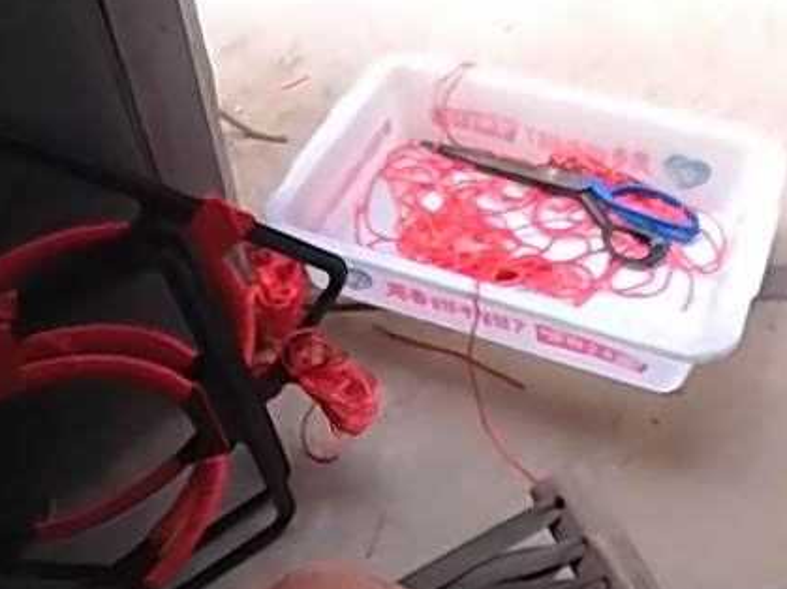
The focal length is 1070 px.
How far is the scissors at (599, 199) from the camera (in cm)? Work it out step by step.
Edge pixels: (424, 142), (662, 261)
Physical span across the line of sight ≈ 26.1 cm
Span in pixels = √((662 − 424)² + (261 − 142)²) = 266 px
Depth = focal length × physical span ÷ span in pixels = 1070 × 26.1 ÷ 266 = 105.0 cm
